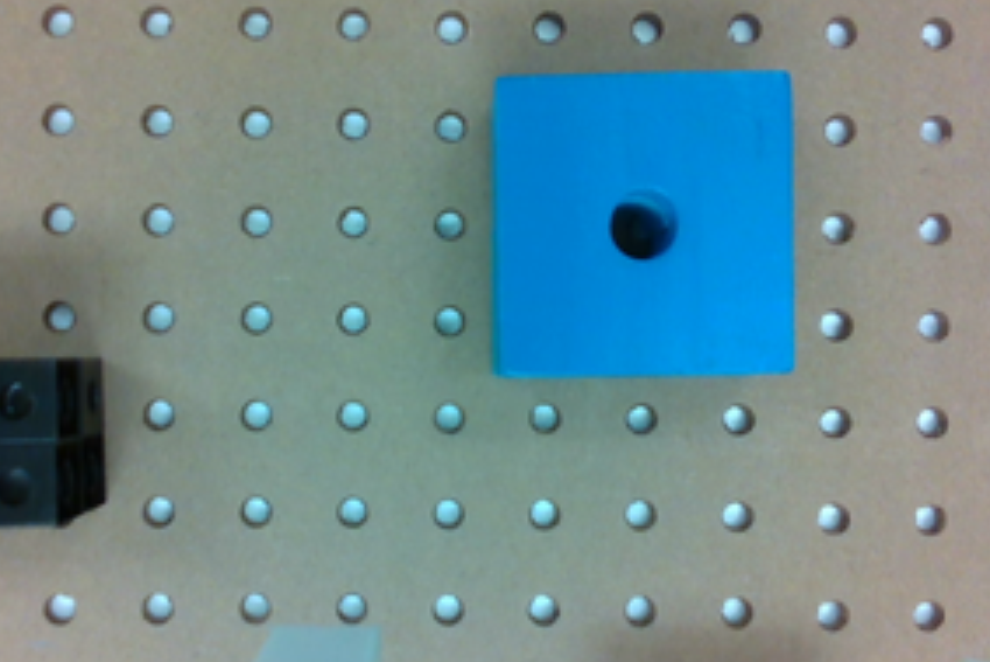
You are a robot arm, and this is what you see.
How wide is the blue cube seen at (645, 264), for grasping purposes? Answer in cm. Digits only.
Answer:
6.9
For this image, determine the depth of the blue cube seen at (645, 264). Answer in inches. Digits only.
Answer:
9.9
